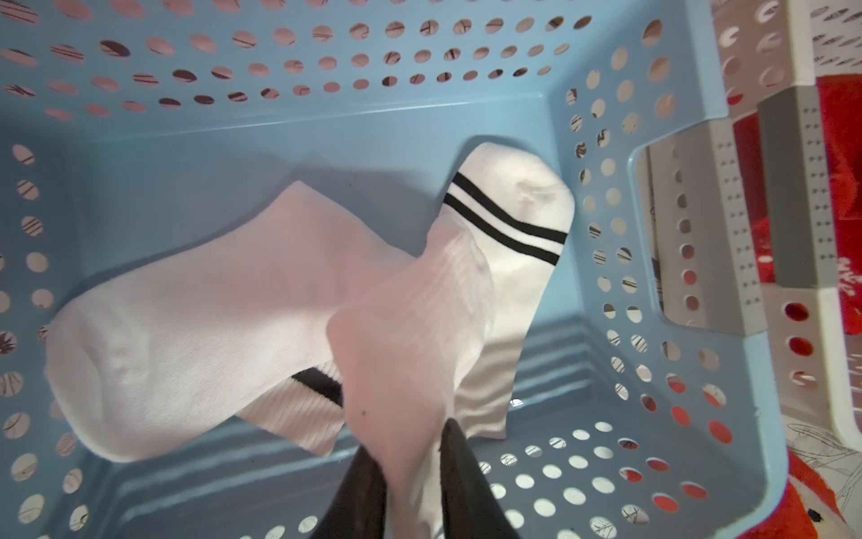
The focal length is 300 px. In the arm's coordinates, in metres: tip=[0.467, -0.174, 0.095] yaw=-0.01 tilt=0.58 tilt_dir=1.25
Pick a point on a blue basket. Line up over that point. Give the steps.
Blue basket: pixel (157, 161)
Going straight down, the gripper lands at: (416, 435)
Offset right in the image ≈ -0.120 m
Offset up in the image ≈ 0.105 m
Image right, in the arm's axes = (cos(yaw), sin(yaw)) = (cos(-0.01), sin(-0.01)) = (1.000, -0.010)
Image up, in the arm's axes = (-sin(yaw), cos(yaw)) = (0.010, 1.000)
Move = offset right · image right + offset up · image up = -0.120 · (1.000, -0.010) + 0.105 · (0.010, 1.000) = (-0.119, 0.106) m
Goal = tip + move = (0.467, -0.174) + (-0.119, 0.106) = (0.348, -0.068) m
Length of the move = √((-0.119)² + 0.106²) = 0.159 m
Lined up to begin with (within 0.02 m)? 0.159 ≥ 0.02, so no
